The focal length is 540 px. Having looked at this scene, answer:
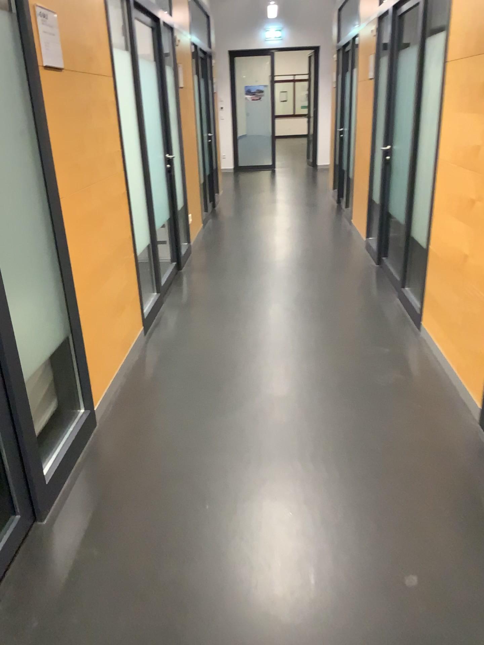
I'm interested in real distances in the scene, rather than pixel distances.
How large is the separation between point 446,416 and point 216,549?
1315 mm

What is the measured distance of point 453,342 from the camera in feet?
9.36

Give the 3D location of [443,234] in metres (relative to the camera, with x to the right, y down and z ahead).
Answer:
(1.07, -0.43, 2.84)

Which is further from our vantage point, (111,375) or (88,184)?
(111,375)

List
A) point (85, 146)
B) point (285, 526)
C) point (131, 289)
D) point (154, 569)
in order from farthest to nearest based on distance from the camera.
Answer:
point (131, 289)
point (85, 146)
point (285, 526)
point (154, 569)

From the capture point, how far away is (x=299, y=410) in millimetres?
2631

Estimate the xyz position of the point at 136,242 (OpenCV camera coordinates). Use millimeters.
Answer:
(-696, -489, 3564)

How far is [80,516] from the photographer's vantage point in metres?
2.01

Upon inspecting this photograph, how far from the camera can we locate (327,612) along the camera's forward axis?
1585 millimetres

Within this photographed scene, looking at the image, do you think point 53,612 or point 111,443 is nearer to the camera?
point 53,612

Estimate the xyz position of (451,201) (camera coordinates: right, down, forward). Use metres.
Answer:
(1.08, -0.59, 2.77)

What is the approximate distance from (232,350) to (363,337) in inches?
32.6

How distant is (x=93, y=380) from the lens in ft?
8.65

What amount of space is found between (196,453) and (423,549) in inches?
38.9

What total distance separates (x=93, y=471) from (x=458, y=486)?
1.48m

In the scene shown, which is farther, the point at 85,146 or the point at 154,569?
the point at 85,146

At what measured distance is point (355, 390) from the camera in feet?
9.12

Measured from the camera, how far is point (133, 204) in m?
3.58

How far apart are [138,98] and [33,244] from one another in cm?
206

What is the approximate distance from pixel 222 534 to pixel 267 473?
371 millimetres

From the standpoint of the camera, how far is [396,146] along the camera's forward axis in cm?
400

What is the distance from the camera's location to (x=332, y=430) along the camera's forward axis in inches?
96.8

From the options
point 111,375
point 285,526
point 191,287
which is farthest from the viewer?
point 191,287
